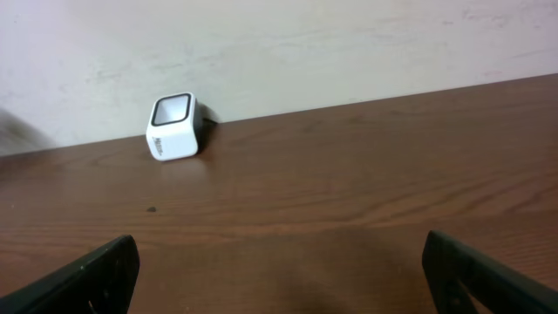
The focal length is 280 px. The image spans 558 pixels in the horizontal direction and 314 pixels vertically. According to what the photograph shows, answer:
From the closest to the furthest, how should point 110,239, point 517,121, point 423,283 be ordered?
1. point 423,283
2. point 110,239
3. point 517,121

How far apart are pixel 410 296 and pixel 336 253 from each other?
75 millimetres

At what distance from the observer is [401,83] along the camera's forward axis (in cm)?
56.9

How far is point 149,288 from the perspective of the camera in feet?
0.956

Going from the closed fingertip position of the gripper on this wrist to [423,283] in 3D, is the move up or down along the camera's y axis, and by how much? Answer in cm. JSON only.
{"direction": "down", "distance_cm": 7.6}

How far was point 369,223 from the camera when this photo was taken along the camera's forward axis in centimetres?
31.1

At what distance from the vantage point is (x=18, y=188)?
0.543 meters

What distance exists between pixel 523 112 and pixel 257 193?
440 mm

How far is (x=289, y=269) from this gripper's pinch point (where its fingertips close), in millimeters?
201

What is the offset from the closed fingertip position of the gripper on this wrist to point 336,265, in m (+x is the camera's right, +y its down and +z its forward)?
(0.059, 0.072, 0.180)

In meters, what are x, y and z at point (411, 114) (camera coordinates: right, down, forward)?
(0.243, -0.074, 0.505)

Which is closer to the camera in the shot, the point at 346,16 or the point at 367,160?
the point at 367,160

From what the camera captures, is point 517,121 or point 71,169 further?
point 71,169

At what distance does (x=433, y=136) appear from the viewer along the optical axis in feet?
1.426

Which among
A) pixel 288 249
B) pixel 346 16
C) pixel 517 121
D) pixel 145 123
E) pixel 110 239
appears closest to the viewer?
pixel 288 249

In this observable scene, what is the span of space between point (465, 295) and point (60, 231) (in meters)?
0.489

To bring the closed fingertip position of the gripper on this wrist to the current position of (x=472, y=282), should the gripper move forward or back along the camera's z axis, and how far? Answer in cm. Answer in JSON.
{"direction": "back", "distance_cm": 2.3}

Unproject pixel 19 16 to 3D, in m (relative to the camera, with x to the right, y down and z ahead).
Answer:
(-0.488, -0.265, 0.534)

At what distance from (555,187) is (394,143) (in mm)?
187

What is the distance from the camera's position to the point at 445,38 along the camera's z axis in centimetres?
52.1

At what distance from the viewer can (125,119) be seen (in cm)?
64.0

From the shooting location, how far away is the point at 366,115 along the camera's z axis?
53.3cm

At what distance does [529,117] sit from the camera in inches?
16.96

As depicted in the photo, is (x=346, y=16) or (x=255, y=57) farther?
(x=255, y=57)

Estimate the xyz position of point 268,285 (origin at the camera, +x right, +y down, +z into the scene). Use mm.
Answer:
(-8, 124, 270)

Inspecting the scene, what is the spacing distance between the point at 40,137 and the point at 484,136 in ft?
3.002

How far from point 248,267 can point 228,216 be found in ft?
0.285
